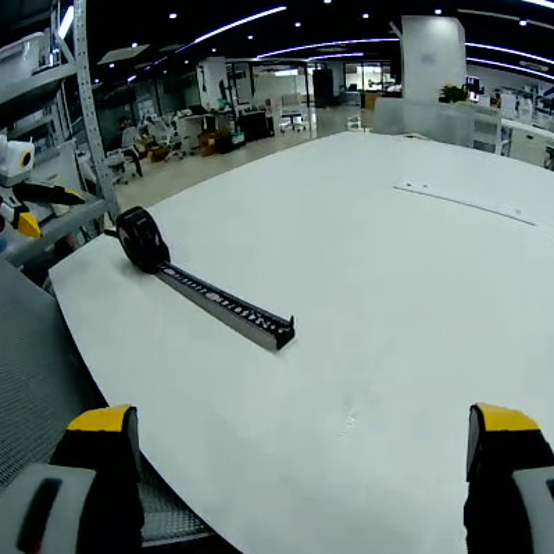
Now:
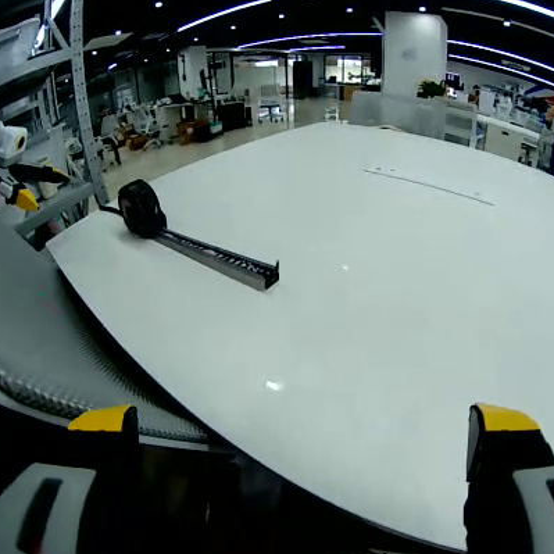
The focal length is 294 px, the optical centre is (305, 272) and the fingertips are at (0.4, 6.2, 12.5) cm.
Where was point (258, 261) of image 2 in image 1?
[270, 314]
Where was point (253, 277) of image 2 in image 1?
[263, 333]
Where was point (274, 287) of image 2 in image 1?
[287, 348]
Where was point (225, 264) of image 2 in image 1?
[231, 314]
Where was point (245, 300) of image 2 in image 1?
[253, 361]
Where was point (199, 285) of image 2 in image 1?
[202, 335]
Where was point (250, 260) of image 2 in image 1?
[260, 311]
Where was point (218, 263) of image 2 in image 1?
[223, 311]
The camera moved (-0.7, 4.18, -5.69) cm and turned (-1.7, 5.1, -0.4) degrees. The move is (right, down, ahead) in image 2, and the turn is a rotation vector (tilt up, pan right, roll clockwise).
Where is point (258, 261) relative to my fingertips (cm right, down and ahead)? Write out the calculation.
Same point in image 1: (270, 314)
Lens distortion: small
Without the rotation = (270, 314) rotated by (1.7, -5.1, 0.4) degrees = (243, 305)
Parallax in y = 305 - 261 = 44 px
Pixels from centre = 305 - 272 = 33 px
Depth = (focal length · move down - pixels from centre · move ahead) / parallax = (294 · 4.18 - 33 · (-5.69)) / 44 = (1228.92 - (-187.77)) / 44 = 1416.69 / 44 = 32.2 cm
Right of the camera = (x - centre x) · depth / focal length = (258 - 305) · 32.2 / 294 = -5.1 cm
Down from the camera = (y - centre y) · depth / focal length = (261 - 272) · 32.2 / 294 = -1.2 cm
From the fingertips = (right, down, depth) - fingertips = (-5.1, -1.2, 32.2) - (0.4, 6.2, 12.5) = (-5.5, -7.4, 19.7) cm
Between the fingers? no
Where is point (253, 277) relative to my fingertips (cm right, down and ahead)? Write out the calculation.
Same point in image 1: (263, 333)
Lens distortion: small
Without the rotation = (263, 333) rotated by (1.7, -5.1, 0.4) degrees = (236, 325)
Parallax in y = 325 - 277 = 48 px
Pixels from centre = 325 - 272 = 53 px
Depth = (focal length · move down - pixels from centre · move ahead) / parallax = (294 · 4.18 - 53 · (-5.69)) / 48 = (1228.92 - (-301.57)) / 48 = 1530.49 / 48 = 31.9 cm
Right of the camera ≈ -5.8 cm
Down from the camera ≈ 0.5 cm
From the fingertips = (right, down, depth) - fingertips = (-5.8, 0.5, 31.9) - (0.4, 6.2, 12.5) = (-6.2, -5.7, 19.4) cm
Between the fingers? no
